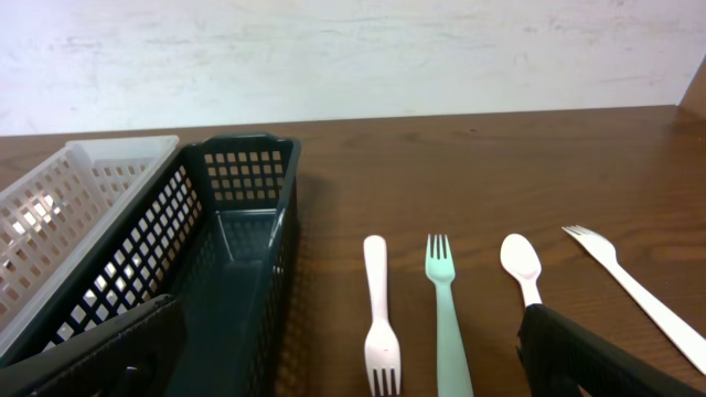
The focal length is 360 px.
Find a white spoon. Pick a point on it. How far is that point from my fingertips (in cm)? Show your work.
Where the fingertips would meet: at (349, 328), depth ~ 9.5 cm
White spoon: at (519, 255), depth ~ 32.4 cm
Ahead = object depth - fingertip depth = 32.4 - 9.5 = 22.9 cm
Right of the fingertips ~ 15.4 cm
Down from the fingertips ~ 1.8 cm
Distance = sqrt(ahead**2 + right**2 + down**2) = sqrt(22.9**2 + 15.4**2 + 1.8**2) = 27.7 cm
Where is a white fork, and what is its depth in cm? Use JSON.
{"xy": [383, 363], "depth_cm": 24.9}
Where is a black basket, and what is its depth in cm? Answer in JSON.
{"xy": [196, 244], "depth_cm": 36.7}
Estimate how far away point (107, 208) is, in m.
0.398
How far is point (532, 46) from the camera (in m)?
0.544
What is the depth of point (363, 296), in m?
0.304
